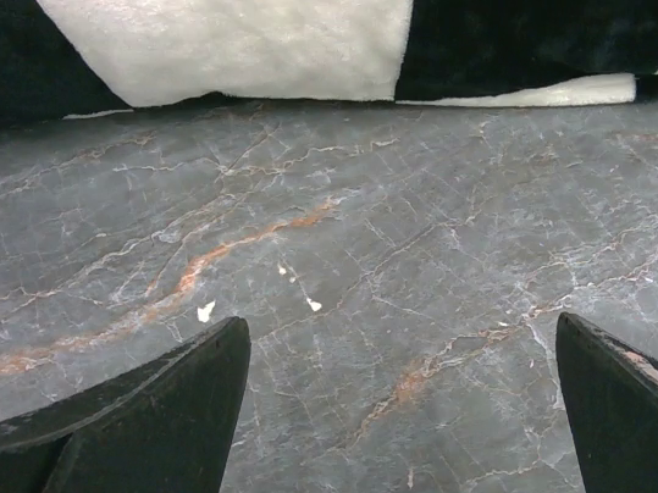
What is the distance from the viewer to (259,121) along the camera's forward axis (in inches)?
12.27

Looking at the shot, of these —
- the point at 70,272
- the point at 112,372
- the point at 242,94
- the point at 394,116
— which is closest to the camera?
the point at 112,372

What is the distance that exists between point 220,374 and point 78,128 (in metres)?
0.235

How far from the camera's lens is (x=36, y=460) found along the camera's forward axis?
0.226 feet

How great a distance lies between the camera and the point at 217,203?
0.278 meters

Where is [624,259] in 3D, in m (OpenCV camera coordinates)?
(0.147, 0.006, 0.243)

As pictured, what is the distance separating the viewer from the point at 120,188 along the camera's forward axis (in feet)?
0.944

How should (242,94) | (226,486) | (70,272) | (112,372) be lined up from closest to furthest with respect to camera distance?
(226,486) < (112,372) < (70,272) < (242,94)

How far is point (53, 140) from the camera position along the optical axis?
309mm

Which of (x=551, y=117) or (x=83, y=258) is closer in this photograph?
(x=83, y=258)

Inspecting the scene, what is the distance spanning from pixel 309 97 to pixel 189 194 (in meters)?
0.082

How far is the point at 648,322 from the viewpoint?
0.732ft

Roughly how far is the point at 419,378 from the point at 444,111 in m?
0.168

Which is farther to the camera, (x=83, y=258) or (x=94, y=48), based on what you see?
(x=83, y=258)

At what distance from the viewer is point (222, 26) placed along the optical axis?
0.232 meters

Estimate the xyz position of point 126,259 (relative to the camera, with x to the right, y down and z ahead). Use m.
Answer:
(-0.092, 0.006, 0.262)

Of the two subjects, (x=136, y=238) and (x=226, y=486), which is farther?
(x=136, y=238)

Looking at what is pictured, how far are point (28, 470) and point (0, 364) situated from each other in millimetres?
195

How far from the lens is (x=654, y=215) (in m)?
0.258

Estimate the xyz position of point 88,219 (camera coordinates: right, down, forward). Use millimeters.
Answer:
(-115, -13, 277)

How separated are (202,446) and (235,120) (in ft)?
0.748

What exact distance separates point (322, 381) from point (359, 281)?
0.166 feet

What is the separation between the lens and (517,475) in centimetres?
19.1
